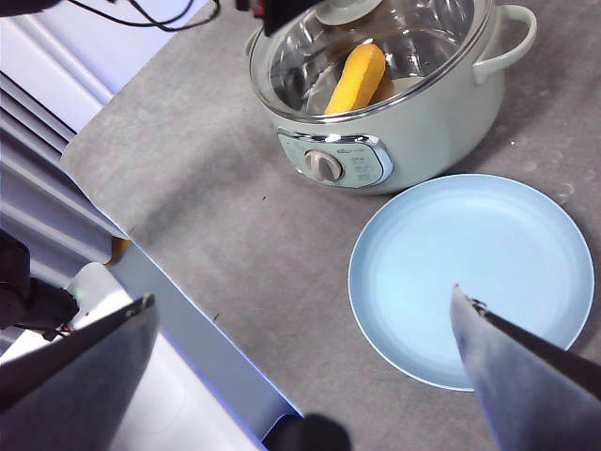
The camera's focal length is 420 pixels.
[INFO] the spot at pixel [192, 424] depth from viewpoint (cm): 43
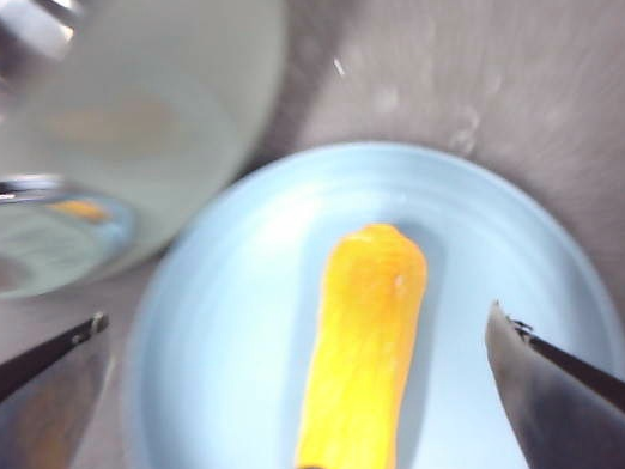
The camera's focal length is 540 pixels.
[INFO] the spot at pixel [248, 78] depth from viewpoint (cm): 24
